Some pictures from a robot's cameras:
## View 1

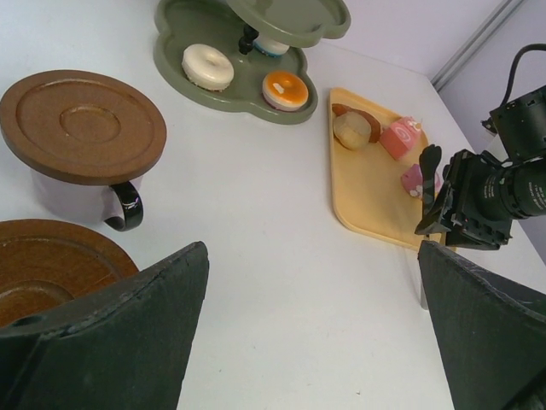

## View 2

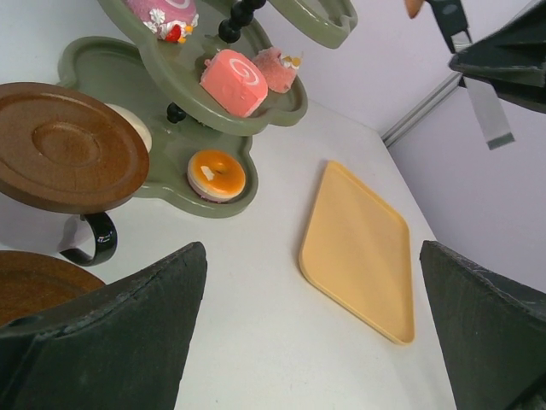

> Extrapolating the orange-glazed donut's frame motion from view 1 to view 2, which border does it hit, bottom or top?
bottom
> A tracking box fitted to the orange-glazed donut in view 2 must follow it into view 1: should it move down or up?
up
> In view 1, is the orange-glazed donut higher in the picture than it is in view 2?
yes
